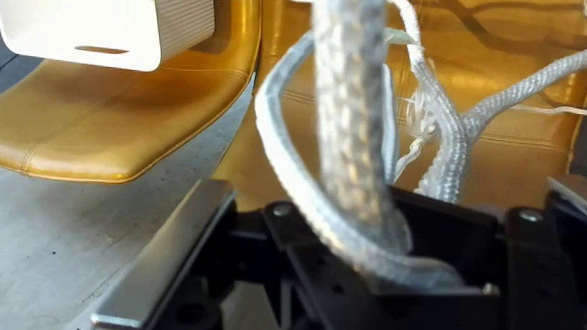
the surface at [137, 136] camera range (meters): 0.586
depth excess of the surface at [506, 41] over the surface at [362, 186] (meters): 0.448
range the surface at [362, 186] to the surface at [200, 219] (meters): 0.043
